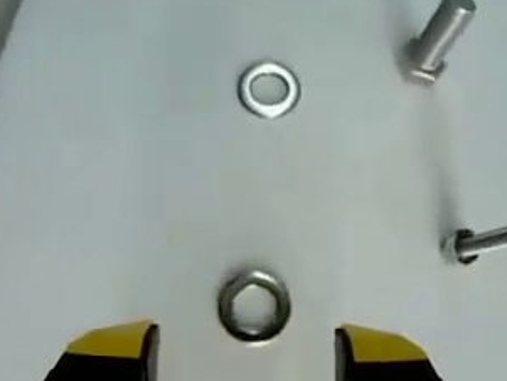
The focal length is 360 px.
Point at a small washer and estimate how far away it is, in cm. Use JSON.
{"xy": [265, 69], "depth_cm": 20.5}
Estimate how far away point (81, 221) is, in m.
0.185
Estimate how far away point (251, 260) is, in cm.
17.4
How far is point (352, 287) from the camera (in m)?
0.167
